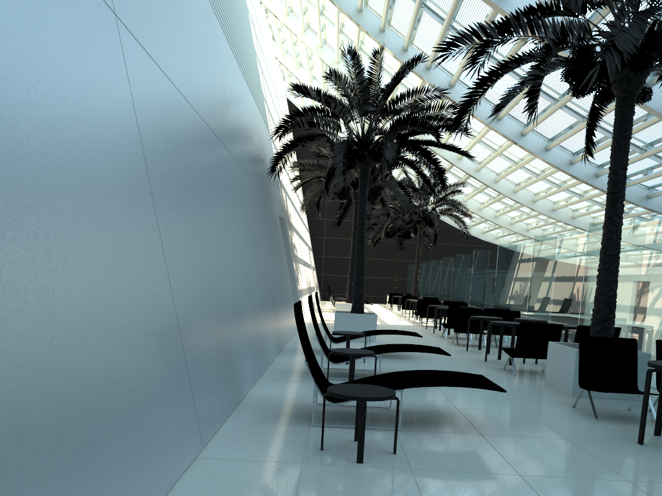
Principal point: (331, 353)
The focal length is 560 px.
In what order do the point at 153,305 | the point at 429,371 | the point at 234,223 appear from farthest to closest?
the point at 234,223, the point at 429,371, the point at 153,305

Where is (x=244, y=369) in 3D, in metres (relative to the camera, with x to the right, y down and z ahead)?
(-1.04, 0.20, 6.71)

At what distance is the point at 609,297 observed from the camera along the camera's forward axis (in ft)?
25.7

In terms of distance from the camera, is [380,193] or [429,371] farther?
[380,193]

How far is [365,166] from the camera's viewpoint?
43.3 feet

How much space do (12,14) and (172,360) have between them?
2.22m

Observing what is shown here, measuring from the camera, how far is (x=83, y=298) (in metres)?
2.82

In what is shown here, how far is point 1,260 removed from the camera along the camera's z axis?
218 cm

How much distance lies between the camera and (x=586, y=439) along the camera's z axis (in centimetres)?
540

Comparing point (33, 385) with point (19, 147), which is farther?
point (19, 147)

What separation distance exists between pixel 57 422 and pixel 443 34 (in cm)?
1698

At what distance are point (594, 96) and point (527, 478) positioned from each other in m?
6.72

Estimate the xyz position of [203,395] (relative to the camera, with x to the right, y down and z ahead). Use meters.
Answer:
(-1.07, 0.36, 4.75)

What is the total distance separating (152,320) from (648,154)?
16493 millimetres

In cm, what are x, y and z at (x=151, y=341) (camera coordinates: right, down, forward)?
(-118, -8, 370)

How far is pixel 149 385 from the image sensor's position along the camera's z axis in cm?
353

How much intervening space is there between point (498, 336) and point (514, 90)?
7943 millimetres

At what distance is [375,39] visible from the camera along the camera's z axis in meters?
18.5

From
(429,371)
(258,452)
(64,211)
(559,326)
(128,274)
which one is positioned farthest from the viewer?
(559,326)

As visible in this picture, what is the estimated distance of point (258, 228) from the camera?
34.3 ft

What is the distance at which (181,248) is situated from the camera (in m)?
4.81

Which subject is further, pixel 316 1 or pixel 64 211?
pixel 316 1

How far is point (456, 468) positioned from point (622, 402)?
4164 millimetres
